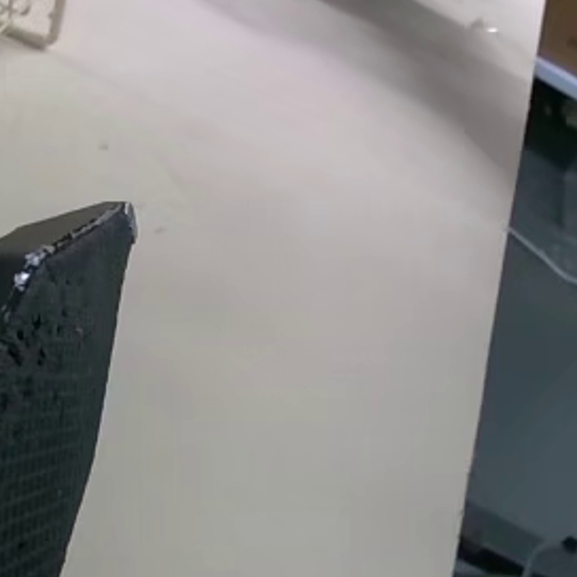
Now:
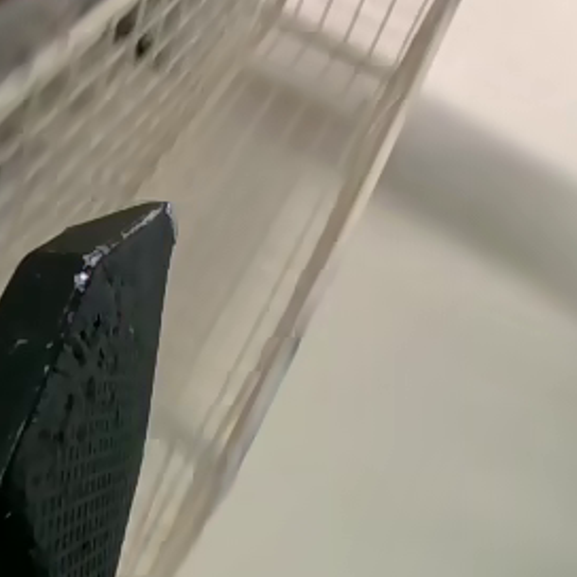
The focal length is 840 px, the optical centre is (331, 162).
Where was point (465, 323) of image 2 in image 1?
[145, 270]
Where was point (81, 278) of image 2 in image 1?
on the gripper
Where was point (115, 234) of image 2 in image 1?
on the gripper
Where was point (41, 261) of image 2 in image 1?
on the gripper
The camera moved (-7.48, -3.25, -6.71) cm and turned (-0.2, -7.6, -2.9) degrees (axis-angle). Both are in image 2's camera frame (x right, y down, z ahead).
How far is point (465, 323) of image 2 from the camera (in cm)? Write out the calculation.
Same point in image 1: (145, 270)
Lens distortion: small
Corrected for the turn = (145, 270) rotated by (0.2, 7.6, 2.9) degrees = (254, 258)
Disparity in x = 254 − 465 = -211 px
Pixels from centre = 254 − 331 = -77 px
Depth = (focal length × move right − pixels from centre × move ahead) ÷ disparity = (840 × (-7.48) − (-77) × (-6.71)) ÷ (-211) = (-6283.2 − 516.67) ÷ (-211) = -6799.87 ÷ (-211) = 32.2 cm
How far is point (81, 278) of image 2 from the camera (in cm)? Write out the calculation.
Same point in image 1: it moves with the camera, so can't triangulate
Estimated depth ≈ 7.4 cm
